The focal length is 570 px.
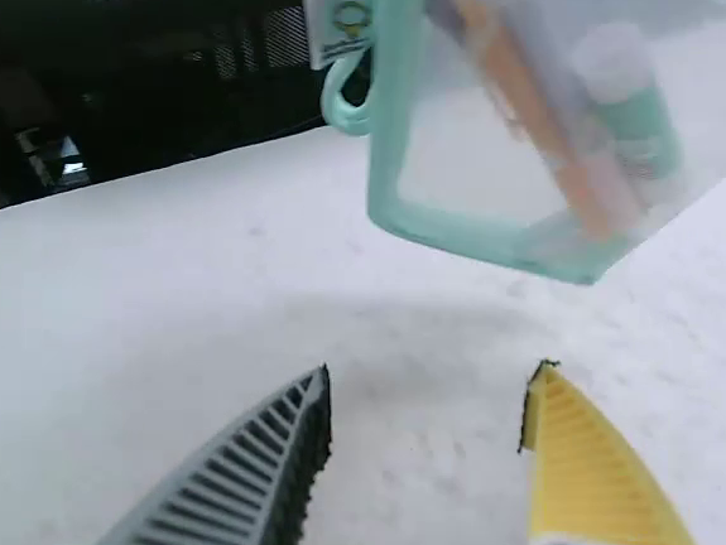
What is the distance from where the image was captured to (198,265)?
0.41 m

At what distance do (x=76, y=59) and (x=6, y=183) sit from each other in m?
1.14

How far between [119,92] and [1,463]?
0.44 m

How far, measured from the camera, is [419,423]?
30.0 centimetres

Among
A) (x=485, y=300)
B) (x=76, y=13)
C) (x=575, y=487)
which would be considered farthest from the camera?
(x=76, y=13)

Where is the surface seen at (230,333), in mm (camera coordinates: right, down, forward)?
(-84, 39, 363)

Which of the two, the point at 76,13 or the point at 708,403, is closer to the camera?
the point at 708,403

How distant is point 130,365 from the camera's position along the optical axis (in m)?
0.35

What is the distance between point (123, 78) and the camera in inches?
24.19

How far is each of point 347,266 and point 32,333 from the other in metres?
0.21

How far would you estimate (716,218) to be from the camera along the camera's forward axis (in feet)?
1.32

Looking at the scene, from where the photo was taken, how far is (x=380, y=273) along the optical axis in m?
0.39

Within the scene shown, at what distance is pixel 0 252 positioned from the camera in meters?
0.44

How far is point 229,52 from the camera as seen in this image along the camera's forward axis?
0.62 m

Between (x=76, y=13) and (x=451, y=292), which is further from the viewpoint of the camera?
(x=76, y=13)

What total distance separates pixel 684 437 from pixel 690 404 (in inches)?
0.82

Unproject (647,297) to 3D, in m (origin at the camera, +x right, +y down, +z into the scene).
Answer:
(0.177, 0.015, 0.355)

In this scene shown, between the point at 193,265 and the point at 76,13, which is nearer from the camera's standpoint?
the point at 193,265

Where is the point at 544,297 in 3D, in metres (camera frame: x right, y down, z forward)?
(0.115, 0.016, 0.359)

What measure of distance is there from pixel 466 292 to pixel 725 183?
230 millimetres

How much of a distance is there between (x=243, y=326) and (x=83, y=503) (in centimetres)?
12.9

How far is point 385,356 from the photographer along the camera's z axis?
336 mm

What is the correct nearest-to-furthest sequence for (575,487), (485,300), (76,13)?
(575,487) < (485,300) < (76,13)
